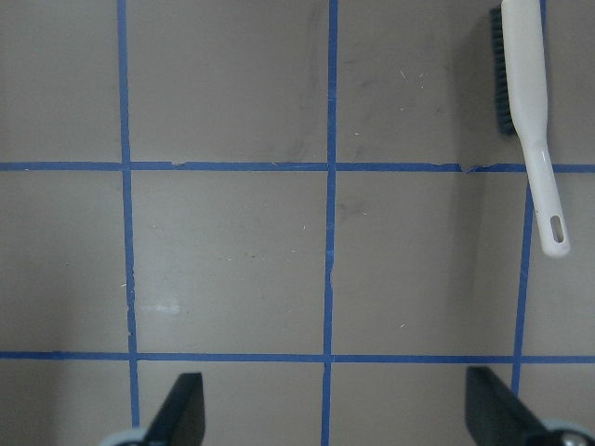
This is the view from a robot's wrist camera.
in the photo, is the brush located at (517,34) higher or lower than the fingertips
higher
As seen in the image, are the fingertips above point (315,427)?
yes
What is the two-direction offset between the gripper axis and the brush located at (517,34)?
right 20.9 centimetres / up 22.2 centimetres
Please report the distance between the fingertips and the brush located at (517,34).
43.3 centimetres
